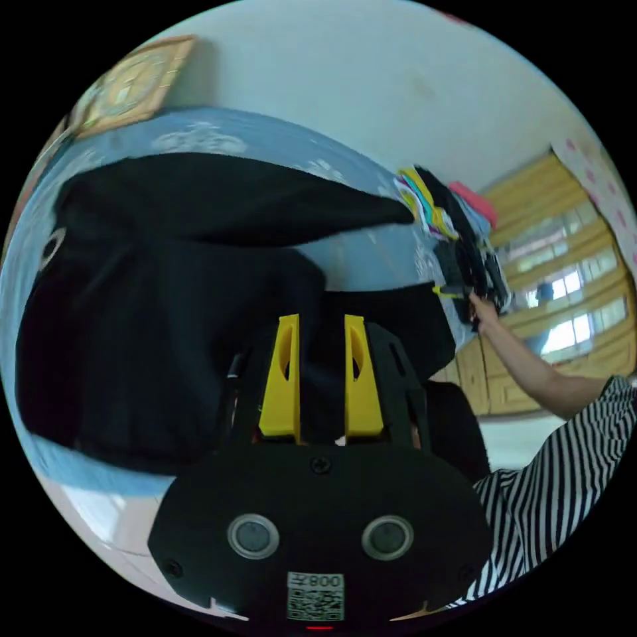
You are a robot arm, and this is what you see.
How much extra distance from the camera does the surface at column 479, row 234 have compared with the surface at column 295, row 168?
My estimate is 42.0 cm.
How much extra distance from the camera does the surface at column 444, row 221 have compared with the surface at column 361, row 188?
My estimate is 13.1 cm.
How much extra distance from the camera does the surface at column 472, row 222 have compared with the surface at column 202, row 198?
My estimate is 58.6 cm.
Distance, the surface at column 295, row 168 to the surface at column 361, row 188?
Roughly 28.5 cm in a straight line.
